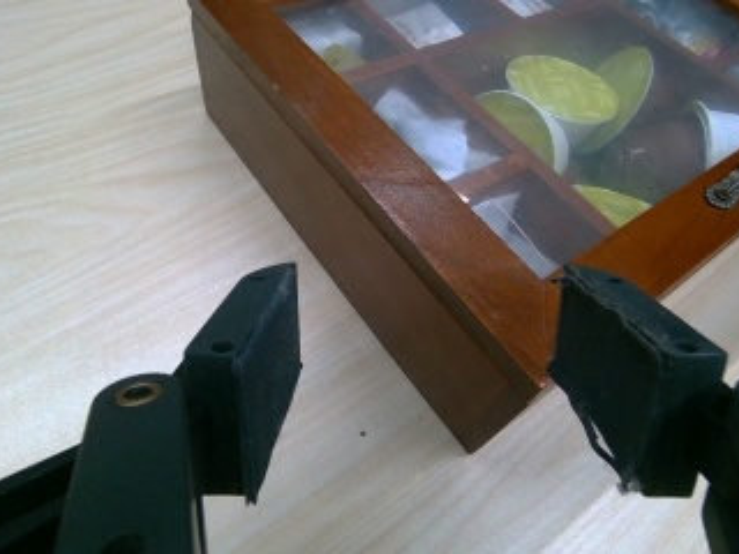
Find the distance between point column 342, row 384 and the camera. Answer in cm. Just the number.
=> 17.3
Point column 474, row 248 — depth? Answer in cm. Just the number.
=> 13.8
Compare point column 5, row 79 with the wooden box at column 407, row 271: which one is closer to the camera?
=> wooden box at column 407, row 271
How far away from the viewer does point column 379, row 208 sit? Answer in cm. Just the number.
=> 14.3
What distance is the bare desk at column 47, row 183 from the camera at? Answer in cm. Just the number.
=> 20.6
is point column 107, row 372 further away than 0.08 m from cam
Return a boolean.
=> True
